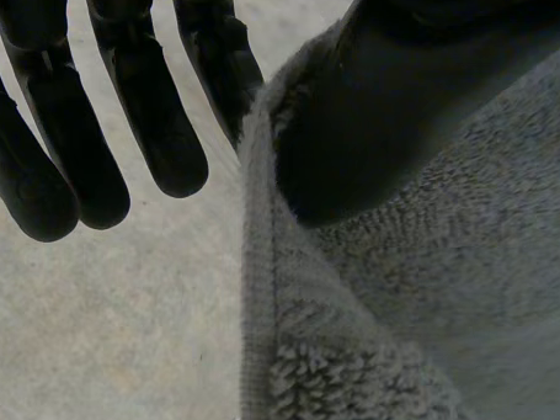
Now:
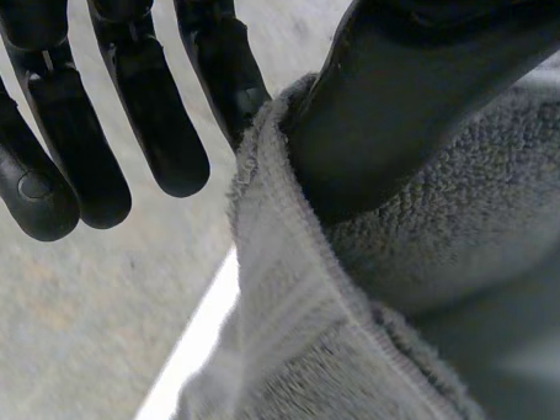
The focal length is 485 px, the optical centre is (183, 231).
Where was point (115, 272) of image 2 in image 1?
[184, 359]
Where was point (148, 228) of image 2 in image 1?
[224, 329]
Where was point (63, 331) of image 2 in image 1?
[125, 396]
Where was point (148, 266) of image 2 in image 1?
[214, 363]
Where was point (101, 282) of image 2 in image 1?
[170, 364]
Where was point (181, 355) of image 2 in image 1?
out of view
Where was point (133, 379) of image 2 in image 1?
out of view
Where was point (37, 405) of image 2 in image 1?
out of view
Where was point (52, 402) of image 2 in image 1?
out of view
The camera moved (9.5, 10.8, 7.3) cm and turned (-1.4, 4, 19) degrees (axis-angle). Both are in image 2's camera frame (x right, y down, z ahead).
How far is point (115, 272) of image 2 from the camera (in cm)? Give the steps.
In image 1: (184, 359)
Lens distortion: small
Without the rotation = (184, 359) rotated by (1.4, -4, -19) degrees = (190, 345)
Parallax in x = 190 - 115 = 75 px
Pixels from centre = 190 - 183 = 7 px
Depth = (focal length * move right - pixels from centre * move ahead) / parallax = (485 * 9.5 - 7 * 7.3) / 75 = (4607.5 - 51.1) / 75 = 4556.4 / 75 = 60.8 cm
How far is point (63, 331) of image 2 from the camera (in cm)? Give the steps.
In image 1: (125, 396)
Lens distortion: small
Without the rotation = (125, 396) rotated by (1.4, -4, -19) degrees = (147, 400)
Parallax in x = 147 - 63 = 84 px
Pixels from centre = 147 - 183 = -36 px
Depth = (focal length * move right - pixels from centre * move ahead) / parallax = (485 * 9.5 - (-36) * 7.3) / 84 = (4607.5 - (-262.8)) / 84 = 4870.3 / 84 = 58.0 cm
